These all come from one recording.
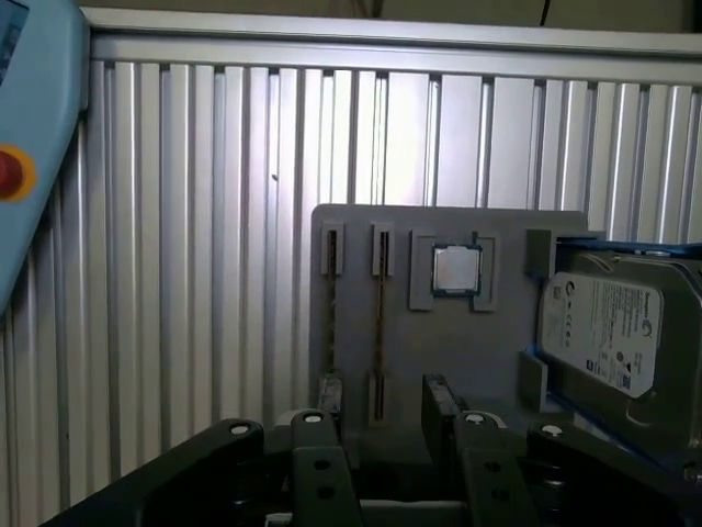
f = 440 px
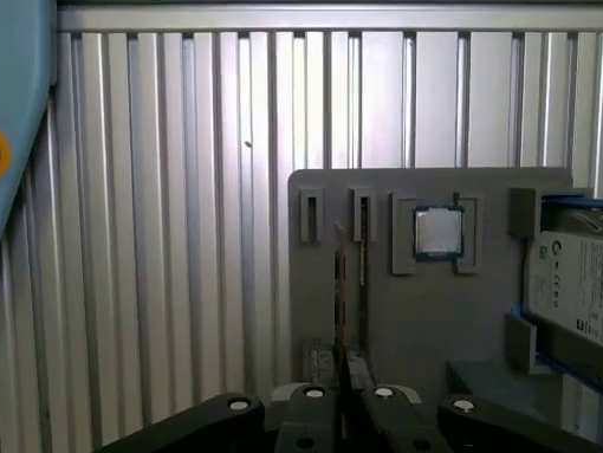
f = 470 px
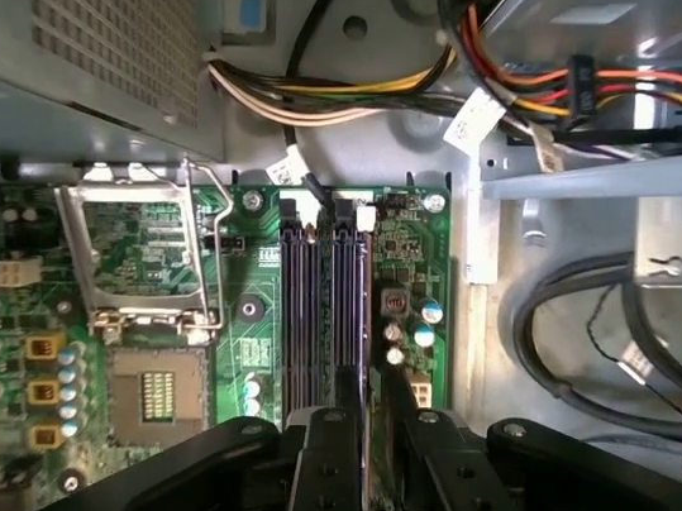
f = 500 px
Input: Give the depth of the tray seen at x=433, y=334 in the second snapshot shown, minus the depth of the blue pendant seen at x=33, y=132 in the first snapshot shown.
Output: 61mm.
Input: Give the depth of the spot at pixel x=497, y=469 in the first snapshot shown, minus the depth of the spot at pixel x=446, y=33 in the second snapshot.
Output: -242mm.
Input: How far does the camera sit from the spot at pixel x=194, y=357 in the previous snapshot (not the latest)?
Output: 353mm.
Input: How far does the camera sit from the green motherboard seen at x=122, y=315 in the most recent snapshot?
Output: 194mm.
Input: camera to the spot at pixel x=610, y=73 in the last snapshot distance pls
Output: 176mm.
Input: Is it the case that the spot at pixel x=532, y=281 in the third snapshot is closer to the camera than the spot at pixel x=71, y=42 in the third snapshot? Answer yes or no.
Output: No.
